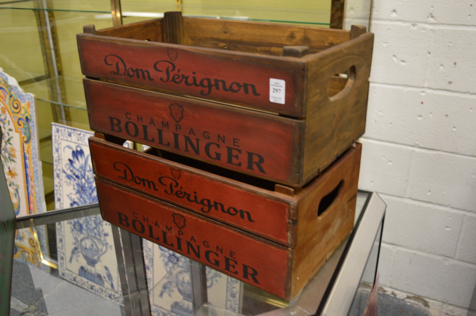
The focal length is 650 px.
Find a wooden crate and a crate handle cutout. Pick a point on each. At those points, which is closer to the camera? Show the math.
Wooden crate: pixel (237, 81), depth ≈ 113.5 cm
Crate handle cutout: pixel (330, 198), depth ≈ 139.1 cm
Compare the depths: 113.5 < 139.1
Answer: wooden crate
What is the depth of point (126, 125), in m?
1.320
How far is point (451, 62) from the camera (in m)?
1.772
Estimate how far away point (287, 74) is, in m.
1.077
